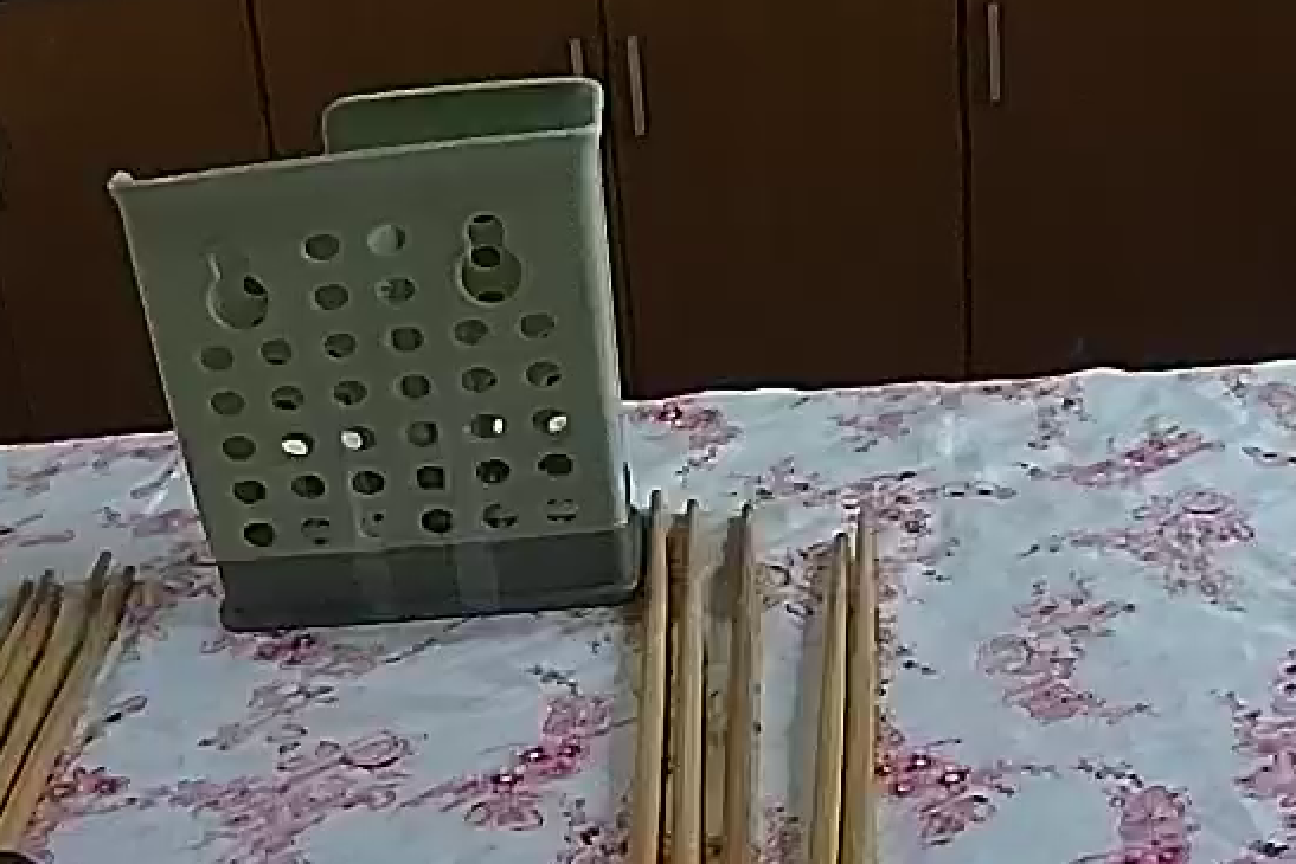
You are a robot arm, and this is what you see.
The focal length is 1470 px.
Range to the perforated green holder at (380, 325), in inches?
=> Around 15.3 in.
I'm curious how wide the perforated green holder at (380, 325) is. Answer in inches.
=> Maybe 5.1 in.
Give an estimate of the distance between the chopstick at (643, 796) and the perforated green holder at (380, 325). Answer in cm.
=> Approximately 14.4 cm.
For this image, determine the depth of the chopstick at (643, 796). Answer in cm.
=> About 33.9 cm from the camera.
